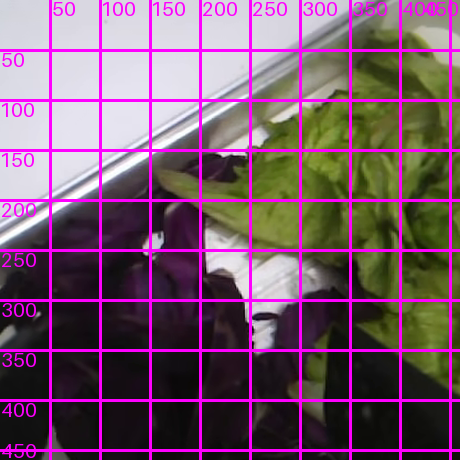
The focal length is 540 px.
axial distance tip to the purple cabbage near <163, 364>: 0.032 m.
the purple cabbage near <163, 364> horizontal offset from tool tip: Left: 0.007 m.
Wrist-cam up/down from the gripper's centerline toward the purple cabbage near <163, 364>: Down.
